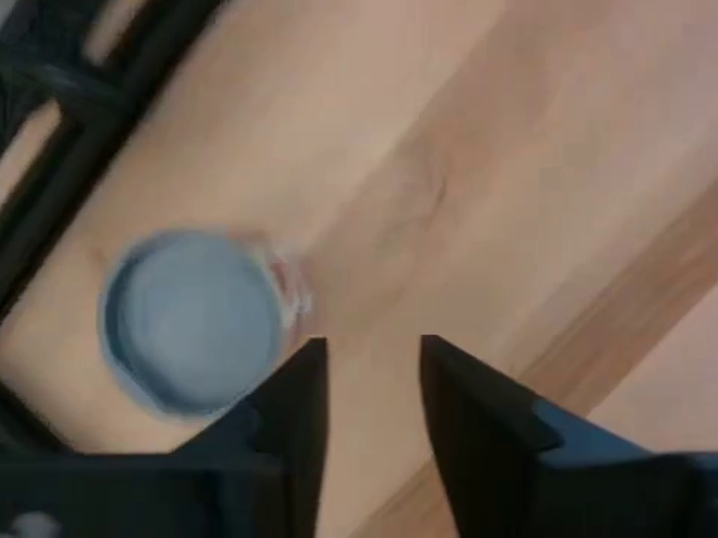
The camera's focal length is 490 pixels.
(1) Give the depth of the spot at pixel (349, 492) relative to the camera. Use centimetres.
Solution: 22 centimetres or so.
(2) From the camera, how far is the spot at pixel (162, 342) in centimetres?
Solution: About 16 centimetres from the camera.
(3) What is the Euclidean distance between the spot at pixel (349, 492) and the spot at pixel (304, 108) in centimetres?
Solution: Just about 17 centimetres.
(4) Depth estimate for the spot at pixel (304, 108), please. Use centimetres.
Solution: I'd estimate 21 centimetres.
